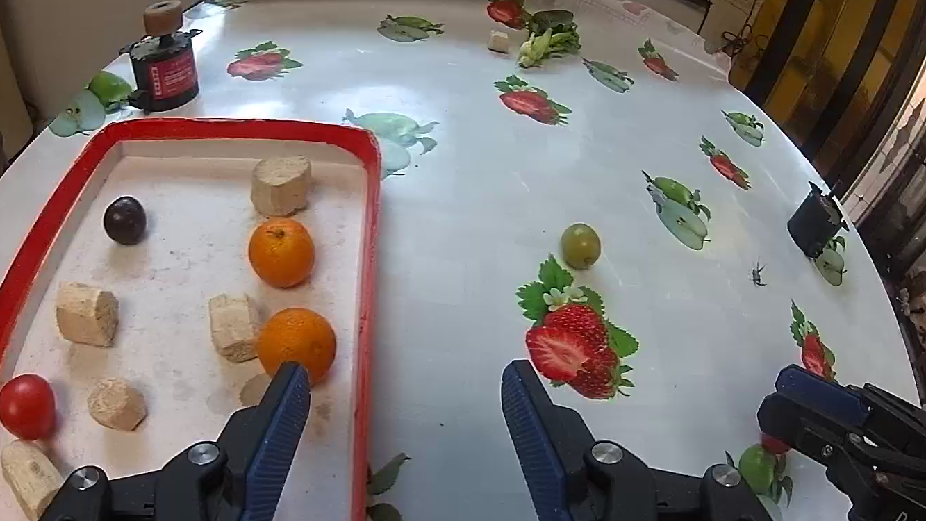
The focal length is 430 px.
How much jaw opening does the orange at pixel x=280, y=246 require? about 0.034 m
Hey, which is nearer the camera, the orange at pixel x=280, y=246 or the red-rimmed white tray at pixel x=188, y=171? the orange
